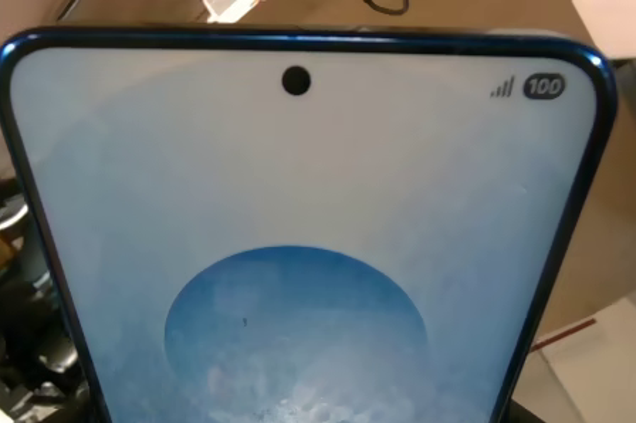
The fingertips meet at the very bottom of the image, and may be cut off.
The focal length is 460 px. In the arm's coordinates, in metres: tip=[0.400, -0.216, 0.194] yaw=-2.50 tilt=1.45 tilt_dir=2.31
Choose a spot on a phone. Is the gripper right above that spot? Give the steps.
Phone: pixel (298, 286)
Where the gripper would land: (297, 419)
Error right in the picture ≈ 0.021 m
Error up in the picture ≈ 0.012 m
Picture right, in the arm's axes = (cos(yaw), sin(yaw)) = (cos(-2.50), sin(-2.50)) = (-0.801, -0.598)
Picture up, in the arm's axes = (-sin(yaw), cos(yaw)) = (0.598, -0.801)
Move = error right · picture right + error up · picture up = 0.021 · (-0.801, -0.598) + 0.012 · (0.598, -0.801) = (-0.010, -0.022) m
Target = tip + move = (0.400, -0.216) + (-0.010, -0.022) = (0.390, -0.238) m
Length of the move = √((-0.010)² + (-0.022)²) = 0.024 m
Lined up (within 0.02 m)? 0.024 ≥ 0.02, so no
